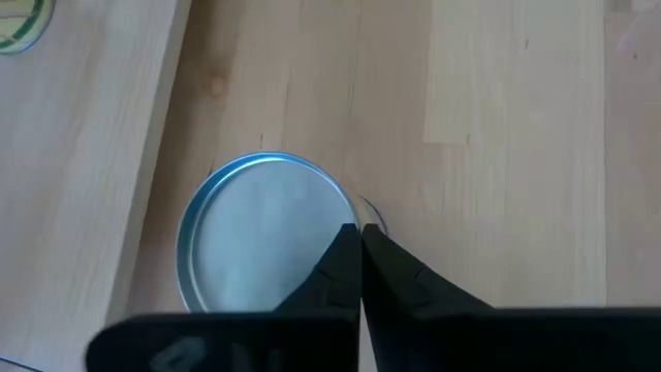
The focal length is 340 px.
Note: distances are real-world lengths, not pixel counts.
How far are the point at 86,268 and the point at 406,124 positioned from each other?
21.2 centimetres

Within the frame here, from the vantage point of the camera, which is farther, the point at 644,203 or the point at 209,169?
the point at 209,169

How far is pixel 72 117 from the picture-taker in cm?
22.7

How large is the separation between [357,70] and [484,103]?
82mm

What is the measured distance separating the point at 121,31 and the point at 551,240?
29.7cm

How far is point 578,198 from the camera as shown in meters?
0.173

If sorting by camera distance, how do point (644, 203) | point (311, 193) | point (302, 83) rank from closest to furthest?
point (311, 193) → point (644, 203) → point (302, 83)

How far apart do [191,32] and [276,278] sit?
0.779 feet

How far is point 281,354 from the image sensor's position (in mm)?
35

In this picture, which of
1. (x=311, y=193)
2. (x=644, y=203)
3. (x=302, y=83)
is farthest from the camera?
(x=302, y=83)

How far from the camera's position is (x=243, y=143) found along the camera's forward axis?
9.36 inches

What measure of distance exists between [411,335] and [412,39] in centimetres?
20.0

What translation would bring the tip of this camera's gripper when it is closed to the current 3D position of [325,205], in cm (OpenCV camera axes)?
(-1.2, -1.1, 0.7)

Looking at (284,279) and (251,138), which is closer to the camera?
(284,279)

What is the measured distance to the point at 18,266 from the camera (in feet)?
0.707

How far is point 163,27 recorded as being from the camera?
21.9cm

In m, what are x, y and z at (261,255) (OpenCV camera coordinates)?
(-0.025, 0.026, 0.123)

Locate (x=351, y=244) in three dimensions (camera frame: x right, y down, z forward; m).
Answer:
(0.006, 0.016, 0.088)

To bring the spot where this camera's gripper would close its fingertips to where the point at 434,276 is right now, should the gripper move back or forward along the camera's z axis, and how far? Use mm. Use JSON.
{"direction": "back", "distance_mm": 38}

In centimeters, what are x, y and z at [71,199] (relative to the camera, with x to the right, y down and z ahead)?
(-16.5, 1.0, 21.3)

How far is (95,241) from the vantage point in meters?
0.201

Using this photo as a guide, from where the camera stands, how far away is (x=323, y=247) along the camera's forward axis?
117 millimetres

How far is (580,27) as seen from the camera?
0.619ft

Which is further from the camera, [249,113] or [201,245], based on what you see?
[249,113]

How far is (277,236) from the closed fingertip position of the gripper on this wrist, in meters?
0.033

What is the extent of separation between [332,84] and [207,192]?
0.427ft

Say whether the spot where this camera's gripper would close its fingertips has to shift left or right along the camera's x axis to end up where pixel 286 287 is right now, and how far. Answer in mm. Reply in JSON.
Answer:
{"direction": "left", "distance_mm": 26}
